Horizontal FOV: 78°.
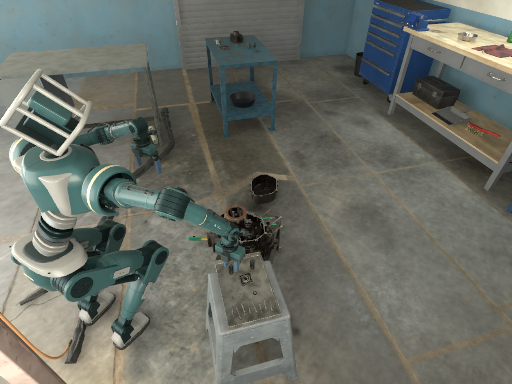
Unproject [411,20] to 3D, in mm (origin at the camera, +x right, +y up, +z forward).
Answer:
(1394, 1537, 2847)

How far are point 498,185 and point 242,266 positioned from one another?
2.392 m

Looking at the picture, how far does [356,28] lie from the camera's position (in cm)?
481.8

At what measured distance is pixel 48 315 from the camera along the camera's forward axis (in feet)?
5.613

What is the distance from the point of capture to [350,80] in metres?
4.308

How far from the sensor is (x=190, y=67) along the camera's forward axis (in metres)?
4.607

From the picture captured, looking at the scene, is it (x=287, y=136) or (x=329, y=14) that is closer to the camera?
(x=287, y=136)

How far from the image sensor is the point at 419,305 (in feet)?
5.773

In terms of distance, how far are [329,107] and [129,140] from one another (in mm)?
2211

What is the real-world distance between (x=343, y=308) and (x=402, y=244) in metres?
0.667

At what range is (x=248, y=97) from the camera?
334.8 cm

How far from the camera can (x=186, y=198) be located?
0.899 metres

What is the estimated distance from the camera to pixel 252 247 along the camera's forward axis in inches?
60.70

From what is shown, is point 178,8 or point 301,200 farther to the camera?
point 178,8

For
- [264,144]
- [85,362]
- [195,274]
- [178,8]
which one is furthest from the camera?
[178,8]

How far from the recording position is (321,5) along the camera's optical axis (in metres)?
4.635

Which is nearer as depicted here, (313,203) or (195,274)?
(195,274)

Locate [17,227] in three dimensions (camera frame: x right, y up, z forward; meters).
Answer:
(-1.657, -0.247, 2.207)

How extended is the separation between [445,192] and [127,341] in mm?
2439

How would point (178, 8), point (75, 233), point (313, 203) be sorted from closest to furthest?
point (75, 233) < point (313, 203) < point (178, 8)

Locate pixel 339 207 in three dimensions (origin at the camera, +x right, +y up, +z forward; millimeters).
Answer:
(623, -116, 2369)

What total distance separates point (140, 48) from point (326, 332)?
270.3 cm

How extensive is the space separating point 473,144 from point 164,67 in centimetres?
395.7
